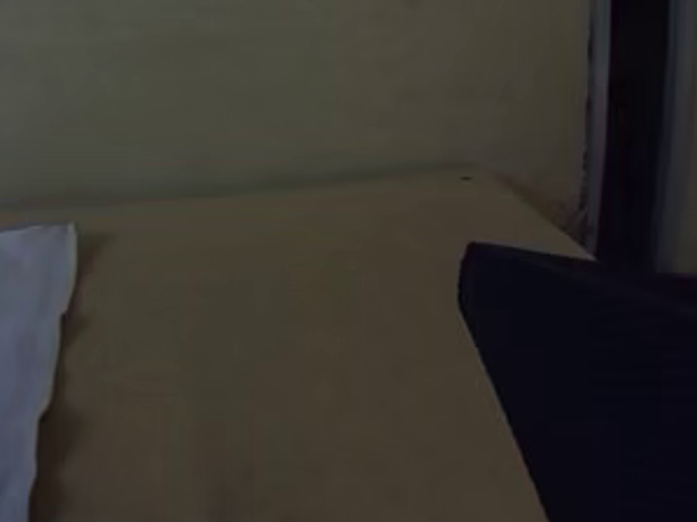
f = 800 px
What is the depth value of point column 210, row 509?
11.0 in
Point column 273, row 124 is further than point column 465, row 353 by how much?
7.7 in
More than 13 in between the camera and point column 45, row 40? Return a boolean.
True
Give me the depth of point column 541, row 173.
25.3 in
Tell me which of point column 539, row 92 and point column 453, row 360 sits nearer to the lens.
Point column 453, row 360
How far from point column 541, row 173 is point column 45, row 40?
15.7 in
